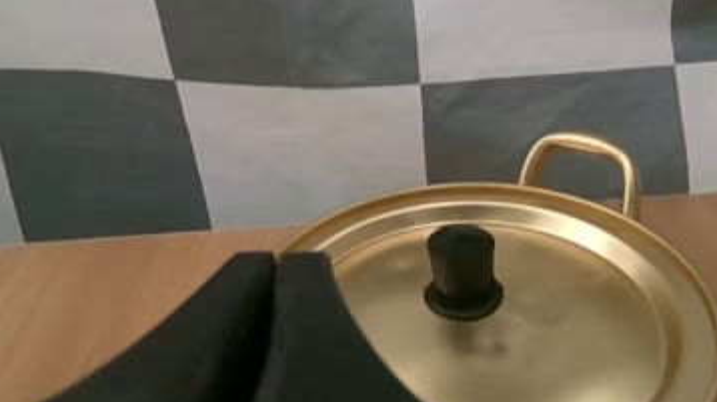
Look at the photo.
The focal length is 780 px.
> In this gripper camera view, is the knob too wide to fit between fingers that open to 1 cm?
A: Yes B: No
A
> Picture the camera frozen in place: which way must the pot at x=569, y=369 move to reach the horizontal centre of the image?
A: right B: left
B
> vertically in the picture, does the pot at x=569, y=369 go down or up to reach the knob?
A: down B: up
B
